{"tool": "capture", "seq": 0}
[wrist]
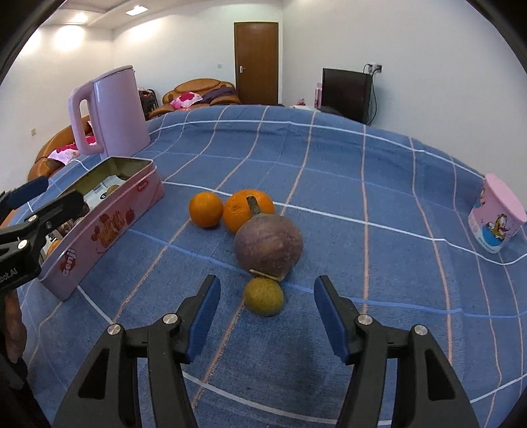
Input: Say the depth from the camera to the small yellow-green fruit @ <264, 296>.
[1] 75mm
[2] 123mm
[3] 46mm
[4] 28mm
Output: 2
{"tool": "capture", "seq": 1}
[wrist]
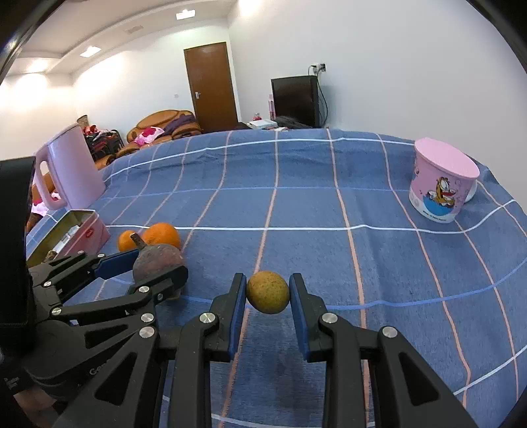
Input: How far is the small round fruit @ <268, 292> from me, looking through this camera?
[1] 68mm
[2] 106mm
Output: 2
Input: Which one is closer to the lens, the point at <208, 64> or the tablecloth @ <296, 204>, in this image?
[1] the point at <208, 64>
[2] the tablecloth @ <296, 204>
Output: 2
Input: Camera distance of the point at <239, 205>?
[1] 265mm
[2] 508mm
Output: 1
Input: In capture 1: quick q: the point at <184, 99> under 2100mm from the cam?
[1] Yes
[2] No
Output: 2
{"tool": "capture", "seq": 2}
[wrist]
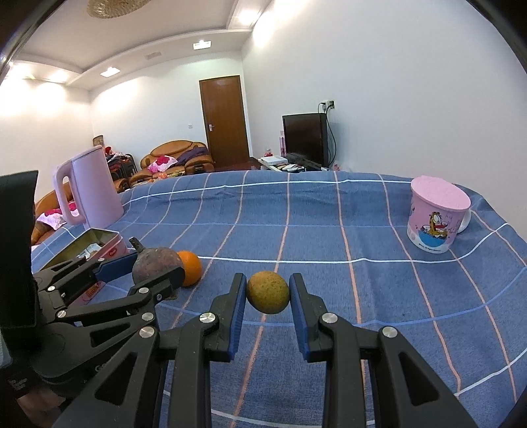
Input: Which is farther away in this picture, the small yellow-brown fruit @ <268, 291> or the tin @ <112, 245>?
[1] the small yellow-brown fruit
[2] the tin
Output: 2
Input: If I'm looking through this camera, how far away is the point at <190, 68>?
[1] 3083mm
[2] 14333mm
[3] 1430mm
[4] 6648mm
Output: 1
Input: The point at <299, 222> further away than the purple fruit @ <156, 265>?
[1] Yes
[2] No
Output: 1
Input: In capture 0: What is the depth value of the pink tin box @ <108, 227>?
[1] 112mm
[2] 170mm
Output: 2
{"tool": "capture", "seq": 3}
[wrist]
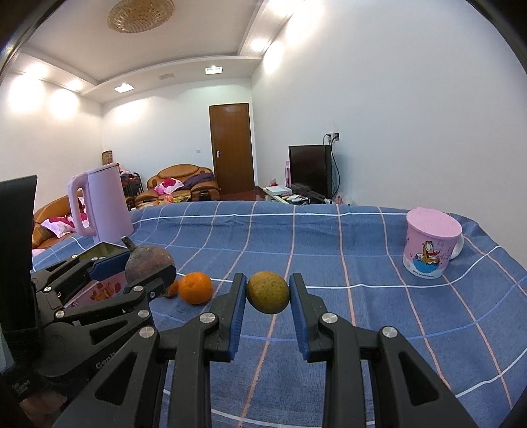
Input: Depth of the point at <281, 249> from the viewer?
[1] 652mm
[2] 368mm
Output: 2
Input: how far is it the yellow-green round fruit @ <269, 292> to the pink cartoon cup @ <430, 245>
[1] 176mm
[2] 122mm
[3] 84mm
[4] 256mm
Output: 4
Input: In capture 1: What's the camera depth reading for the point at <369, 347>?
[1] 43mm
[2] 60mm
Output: 2
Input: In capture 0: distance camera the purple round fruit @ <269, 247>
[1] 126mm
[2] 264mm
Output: 1
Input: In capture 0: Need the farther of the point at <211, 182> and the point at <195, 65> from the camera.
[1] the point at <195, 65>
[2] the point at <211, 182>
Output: 1
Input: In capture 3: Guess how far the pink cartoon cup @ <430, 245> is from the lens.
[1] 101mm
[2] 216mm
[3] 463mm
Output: 2
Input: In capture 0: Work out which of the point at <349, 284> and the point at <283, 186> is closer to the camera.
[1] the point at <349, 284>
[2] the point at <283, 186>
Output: 1
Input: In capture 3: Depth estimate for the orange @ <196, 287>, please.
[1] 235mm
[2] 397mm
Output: 1
